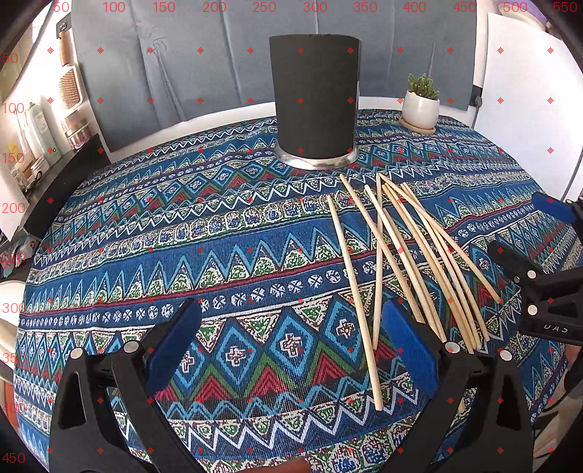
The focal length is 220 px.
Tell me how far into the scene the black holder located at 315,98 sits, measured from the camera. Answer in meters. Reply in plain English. Close to 0.203 meters.
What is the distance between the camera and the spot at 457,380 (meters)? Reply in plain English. Depth: 0.045 meters.
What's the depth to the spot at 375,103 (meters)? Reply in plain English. I'd estimate 0.514 meters.
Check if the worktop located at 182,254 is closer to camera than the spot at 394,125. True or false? true
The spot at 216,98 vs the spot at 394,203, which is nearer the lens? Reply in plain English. It looks like the spot at 394,203 is nearer.
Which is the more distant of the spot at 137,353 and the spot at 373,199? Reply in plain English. Farther: the spot at 373,199
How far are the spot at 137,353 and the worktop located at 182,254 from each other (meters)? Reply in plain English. Around 0.139 meters.
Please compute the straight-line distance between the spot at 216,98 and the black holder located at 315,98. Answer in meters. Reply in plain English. Approximately 0.356 meters.
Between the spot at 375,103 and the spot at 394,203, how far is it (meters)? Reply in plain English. They're about 0.474 meters apart.
